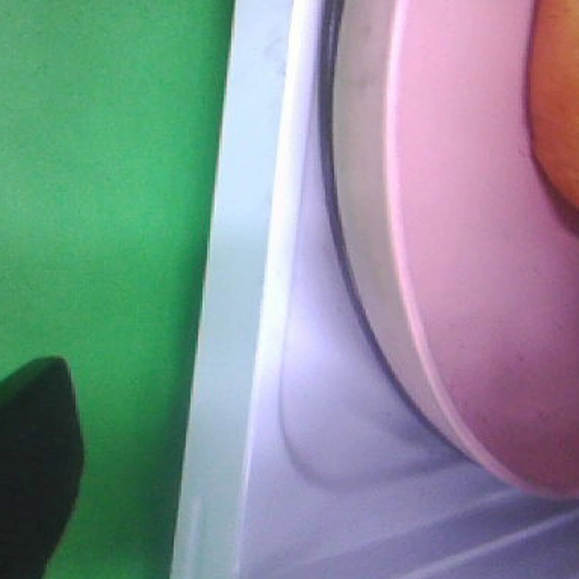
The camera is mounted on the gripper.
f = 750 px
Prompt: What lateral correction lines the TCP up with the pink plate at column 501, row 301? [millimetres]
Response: Right by 52 millimetres.

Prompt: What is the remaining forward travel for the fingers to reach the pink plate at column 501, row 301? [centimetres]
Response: 9.8 centimetres.

